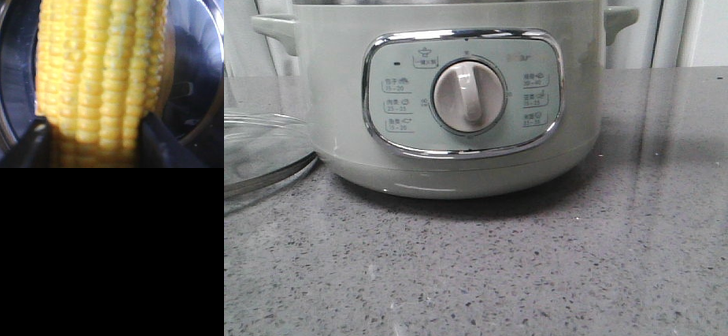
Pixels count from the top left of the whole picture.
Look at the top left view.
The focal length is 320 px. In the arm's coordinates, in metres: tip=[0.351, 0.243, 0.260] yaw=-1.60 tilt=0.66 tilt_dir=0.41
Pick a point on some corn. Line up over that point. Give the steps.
Corn: pixel (104, 18)
Where the gripper would land: (91, 137)
Error right in the image ≈ 0.013 m
Error up in the image ≈ 0.036 m
Image right, in the arm's axes = (cos(yaw), sin(yaw)) = (cos(-1.60), sin(-1.60)) = (-0.029, -1.000)
Image up, in the arm's axes = (-sin(yaw), cos(yaw)) = (1.000, -0.029)
Move = error right × image right + error up × image up = 0.013 × (-0.029, -1.000) + 0.036 × (1.000, -0.029) = (0.036, -0.014) m
Target = tip + move = (0.351, 0.243) + (0.036, -0.014) = (0.387, 0.229) m
Distance to move = √(0.036² + (-0.014)²) = 0.039 m
Lined up before moving (within 0.02 m)? 0.039 ≥ 0.02, so no
